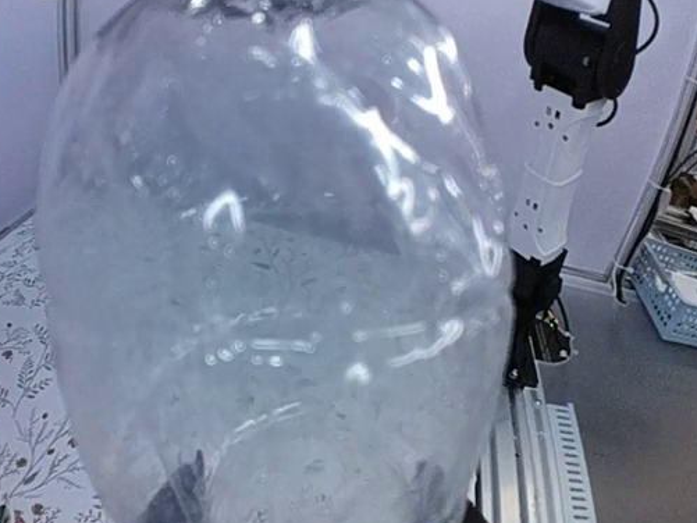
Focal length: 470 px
How far does the point at (x=532, y=384) lie from the point of view of this shot (centimetres)? Answer: 53.6
what is distance of the point at (x=35, y=420) to the camera
(Unit: centimetres) Answer: 37.6
How far is it from the point at (x=647, y=426) over to the point at (x=626, y=512) (centimetres)? Answer: 14.6
How far away does the point at (x=647, y=426) sit from the point where this was shot (centimetres)? Answer: 50.0
Need to know if the point at (x=14, y=395) is further from the camera than the point at (x=511, y=285). Answer: nope
Compared to the point at (x=626, y=512), how much farther from the lens is the point at (x=672, y=415) (centimetres)? Answer: 12.5
